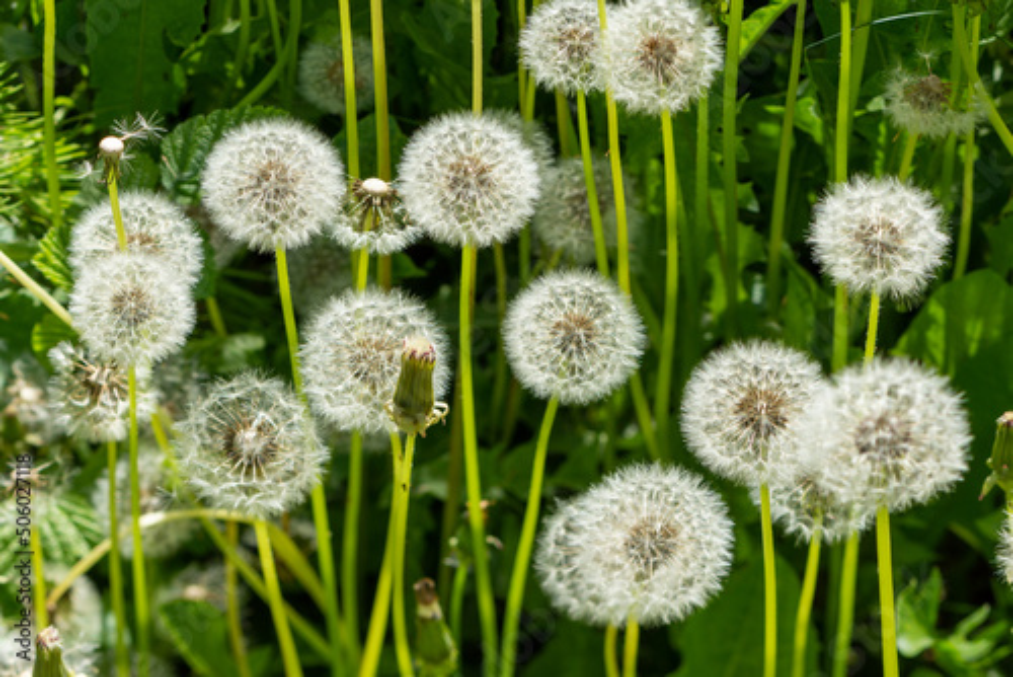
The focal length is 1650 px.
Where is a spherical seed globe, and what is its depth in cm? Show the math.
Position in the image: (637, 548)
Opposite edges: (541, 578), (728, 519)
Size in the image = √((728 − 541)² + (578 − 519)²) = 196 px
True size ≈ 5.9 cm
Depth = focal length × true size ÷ size in the image = 1650 × 5.9 ÷ 196 = 49.7 cm
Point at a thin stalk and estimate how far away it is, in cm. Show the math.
Position in the image: (671, 286)
Opposite edges: (663, 440), (671, 116)
Size in the image = √((671 − 663)² + (440 − 116)²) = 324 px
True size ≈ 11.0 cm
Depth = focal length × true size ÷ size in the image = 1650 × 11.0 ÷ 324 = 56.0 cm
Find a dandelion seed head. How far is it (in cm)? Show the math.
Position in the image: (274, 183)
Opposite edges: (201, 185), (343, 181)
Size in the image = √((343 − 201)² + (185 − 181)²) = 142 px
True size ≈ 4.3 cm
Depth = focal length × true size ÷ size in the image = 1650 × 4.3 ÷ 142 = 50.0 cm
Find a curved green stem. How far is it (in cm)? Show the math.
Position in the image: (592, 185)
Opposite edges: (578, 90), (604, 276)
Size in the image = √((604 − 578)² + (276 − 90)²) = 188 px
True size ≈ 6.1 cm
Depth = focal length × true size ÷ size in the image = 1650 × 6.1 ÷ 188 = 53.5 cm
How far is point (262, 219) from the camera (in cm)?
50.4
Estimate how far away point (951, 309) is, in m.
0.571
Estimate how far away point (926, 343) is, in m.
0.577
